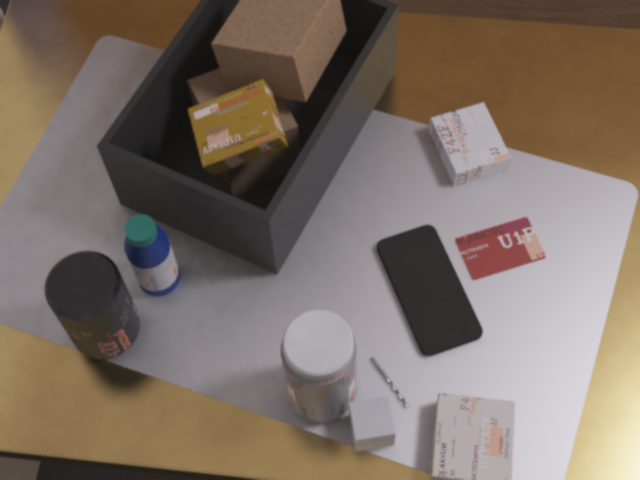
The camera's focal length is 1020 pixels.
Depth comparison of the jar near (319,365) and the box near (469,144): the farther is the box.
Depth comparison of the point at (404,37) and the point at (176,201): the farther is the point at (404,37).
Depth comparison of the point at (227,12) and the point at (277,226): the farther is the point at (227,12).
In the real scene, the jar near (319,365) and the point at (261,422) are separated by 15 cm, point to point.
The camera sees the point at (261,422) at a depth of 103 cm.
The estimated depth of the bottle near (150,256) from the camera is 102 cm.
Taking depth into account, the box near (469,144) and the bottle near (150,256) are 38 cm apart.
